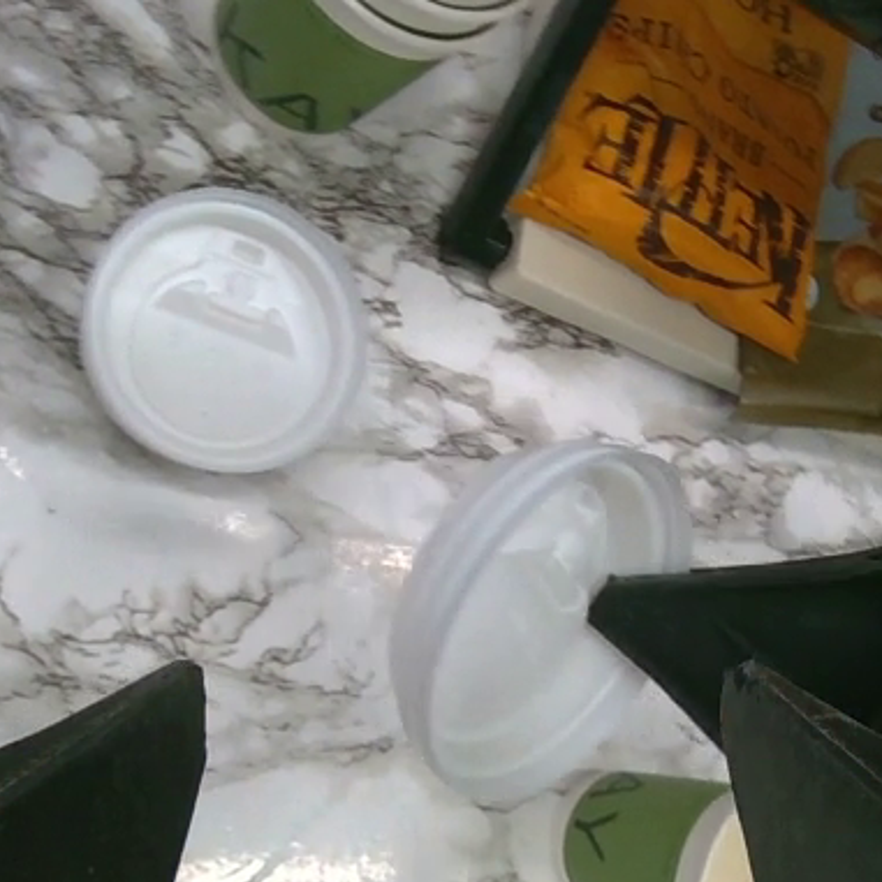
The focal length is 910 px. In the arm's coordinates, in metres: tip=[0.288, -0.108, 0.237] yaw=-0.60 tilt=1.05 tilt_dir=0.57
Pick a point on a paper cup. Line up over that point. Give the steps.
Paper cup: pixel (651, 850)
Going straight down, the gripper lands at: (145, 645)
Error right in the picture: about 0.179 m
Error up in the picture: about -0.085 m
Picture right, in the arm's axes = (cos(yaw), sin(yaw)) = (cos(-0.60), sin(-0.60)) = (0.825, -0.565)
Picture up, in the arm's axes = (-sin(yaw), cos(yaw)) = (0.565, 0.825)
Move = error right * picture right + error up * picture up = 0.179 * (0.825, -0.565) + (-0.085) * (0.565, 0.825) = (0.100, -0.171) m
Target = tip + move = (0.288, -0.108) + (0.100, -0.171) = (0.388, -0.279) m
Length of the move = sqrt(0.100^2 + (-0.171)^2) = 0.198 m
Lined up before moving (within 0.02 m)? 0.198 >= 0.02, so no
